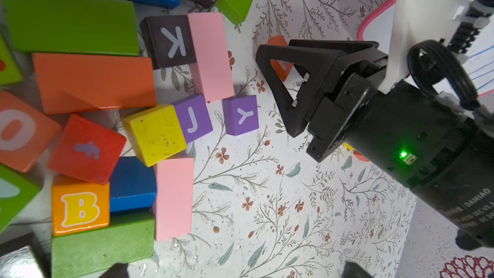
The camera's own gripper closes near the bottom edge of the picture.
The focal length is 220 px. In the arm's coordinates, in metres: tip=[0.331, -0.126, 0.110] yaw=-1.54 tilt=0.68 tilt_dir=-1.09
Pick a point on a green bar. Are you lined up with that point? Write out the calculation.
Green bar: pixel (57, 20)
Spot straight below the gripper: (167, 199)
Offset right in the image ≈ -0.052 m
Offset up in the image ≈ 0.108 m
Image right, in the arm's axes = (cos(yaw), sin(yaw)) = (cos(-1.54), sin(-1.54)) = (0.031, -1.000)
Image up, in the arm's axes = (-sin(yaw), cos(yaw)) = (1.000, 0.031)
Move = offset right × image right + offset up × image up = -0.052 × (0.031, -1.000) + 0.108 × (1.000, 0.031) = (0.106, 0.055) m
New position = tip + move = (0.331, -0.126) + (0.106, 0.055) = (0.437, -0.071) m
Length of the move = √(0.106² + 0.055²) = 0.119 m
Lined up (within 0.02 m)? 0.119 ≥ 0.02, so no
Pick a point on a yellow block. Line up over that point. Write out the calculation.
Yellow block: pixel (153, 127)
Spot straight below the gripper: (167, 199)
Offset right in the image ≈ -0.010 m
Offset up in the image ≈ 0.053 m
Image right, in the arm's axes = (cos(yaw), sin(yaw)) = (cos(-1.54), sin(-1.54)) = (0.031, -1.000)
Image up, in the arm's axes = (-sin(yaw), cos(yaw)) = (1.000, 0.031)
Move = offset right × image right + offset up × image up = -0.010 × (0.031, -1.000) + 0.053 × (1.000, 0.031) = (0.053, 0.012) m
New position = tip + move = (0.331, -0.126) + (0.053, 0.012) = (0.384, -0.114) m
Length of the move = √(0.053² + 0.012²) = 0.054 m
Lined up to begin with (within 0.02 m)? 0.054 ≥ 0.02, so no
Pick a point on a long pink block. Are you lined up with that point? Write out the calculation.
Long pink block: pixel (210, 69)
Spot straight below the gripper: (167, 199)
Offset right in the image ≈ 0.039 m
Offset up in the image ≈ 0.091 m
Image right, in the arm's axes = (cos(yaw), sin(yaw)) = (cos(-1.54), sin(-1.54)) = (0.031, -1.000)
Image up, in the arm's axes = (-sin(yaw), cos(yaw)) = (1.000, 0.031)
Move = offset right × image right + offset up × image up = 0.039 × (0.031, -1.000) + 0.091 × (1.000, 0.031) = (0.092, -0.036) m
New position = tip + move = (0.331, -0.126) + (0.092, -0.036) = (0.423, -0.162) m
Length of the move = √(0.092² + (-0.036)²) = 0.099 m
Lined up (within 0.02 m)? 0.099 ≥ 0.02, so no
